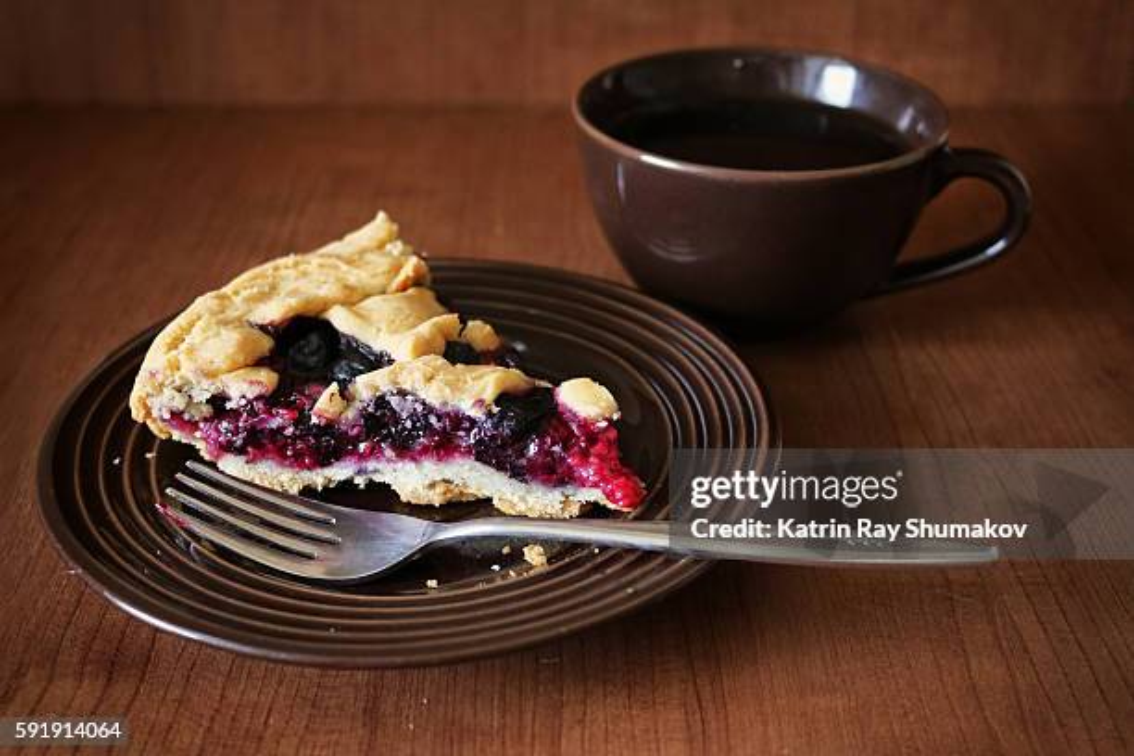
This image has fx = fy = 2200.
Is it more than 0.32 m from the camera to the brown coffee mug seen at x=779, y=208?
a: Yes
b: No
a
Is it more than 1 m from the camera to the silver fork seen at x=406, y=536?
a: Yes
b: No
b
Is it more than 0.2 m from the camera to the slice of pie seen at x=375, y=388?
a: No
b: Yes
b
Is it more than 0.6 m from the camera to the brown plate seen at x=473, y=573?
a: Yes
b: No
b
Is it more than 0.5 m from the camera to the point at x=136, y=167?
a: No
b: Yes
b
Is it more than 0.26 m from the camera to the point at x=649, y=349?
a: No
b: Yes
b
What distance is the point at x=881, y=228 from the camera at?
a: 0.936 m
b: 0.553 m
b
